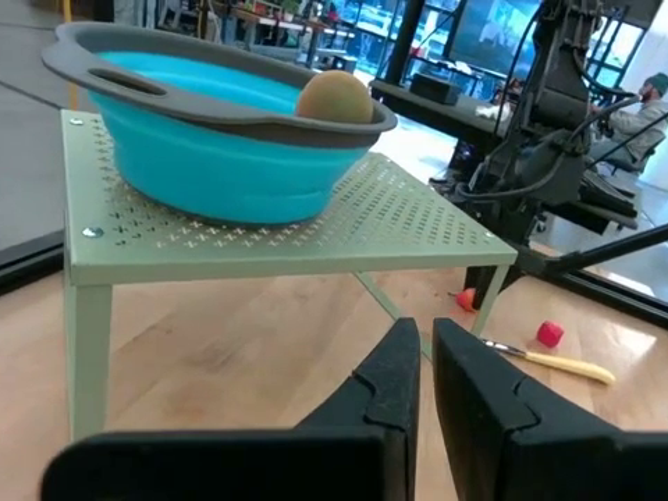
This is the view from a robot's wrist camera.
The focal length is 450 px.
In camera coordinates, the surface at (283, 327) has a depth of 45.1 cm.
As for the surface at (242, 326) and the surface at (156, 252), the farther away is the surface at (242, 326).
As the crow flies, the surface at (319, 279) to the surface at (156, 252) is 32.1 cm.
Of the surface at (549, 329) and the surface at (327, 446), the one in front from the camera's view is the surface at (327, 446).
